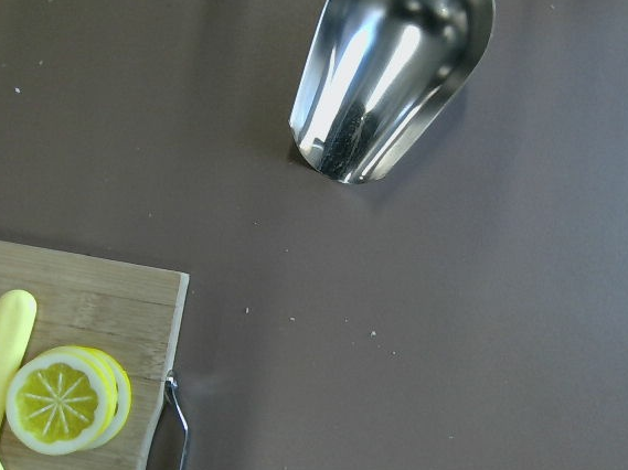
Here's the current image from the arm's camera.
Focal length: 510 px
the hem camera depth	Not in this picture.
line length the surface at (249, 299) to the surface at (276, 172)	8.3 cm.
